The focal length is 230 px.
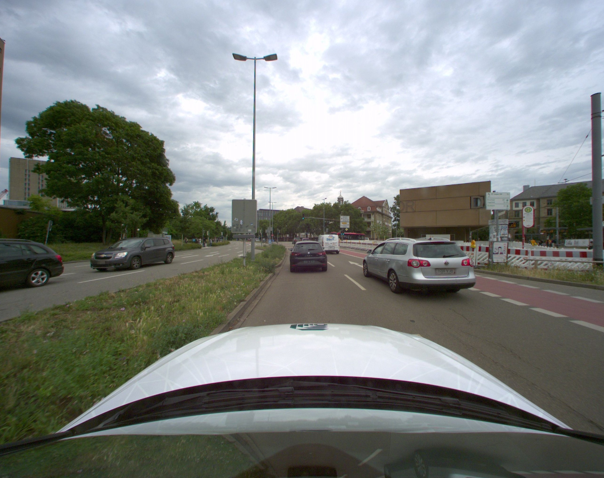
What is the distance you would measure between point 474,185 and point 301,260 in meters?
24.9

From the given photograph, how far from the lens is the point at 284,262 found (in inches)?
589

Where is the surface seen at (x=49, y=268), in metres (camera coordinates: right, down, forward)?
(-8.23, 0.95, 7.59)

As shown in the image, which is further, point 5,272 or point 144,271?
point 144,271

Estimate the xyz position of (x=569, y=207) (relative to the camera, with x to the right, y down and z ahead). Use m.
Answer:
(89.79, -10.34, 75.10)

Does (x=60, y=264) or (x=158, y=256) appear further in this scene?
(x=158, y=256)

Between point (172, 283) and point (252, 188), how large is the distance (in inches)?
310

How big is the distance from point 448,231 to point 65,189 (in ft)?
159

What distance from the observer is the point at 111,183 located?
31.4m

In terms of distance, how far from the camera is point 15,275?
265 inches

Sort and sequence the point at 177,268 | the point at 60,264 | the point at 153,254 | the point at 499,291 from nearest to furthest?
the point at 499,291 → the point at 60,264 → the point at 177,268 → the point at 153,254

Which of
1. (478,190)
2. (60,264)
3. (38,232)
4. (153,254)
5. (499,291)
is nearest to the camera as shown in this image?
(499,291)

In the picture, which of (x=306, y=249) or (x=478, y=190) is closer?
(x=306, y=249)

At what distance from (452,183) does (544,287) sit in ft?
74.9

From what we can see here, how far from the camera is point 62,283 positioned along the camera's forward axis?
7784mm

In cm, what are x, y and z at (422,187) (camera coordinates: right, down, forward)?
(1443, -612, 2723)

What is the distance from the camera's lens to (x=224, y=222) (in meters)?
64.5

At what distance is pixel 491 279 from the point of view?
7.75 meters

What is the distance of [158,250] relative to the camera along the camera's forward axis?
13.2 metres

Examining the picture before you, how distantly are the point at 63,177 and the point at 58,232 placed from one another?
11.4m

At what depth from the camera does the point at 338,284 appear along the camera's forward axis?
734cm

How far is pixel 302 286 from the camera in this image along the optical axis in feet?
23.7

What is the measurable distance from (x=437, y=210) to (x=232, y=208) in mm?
24519
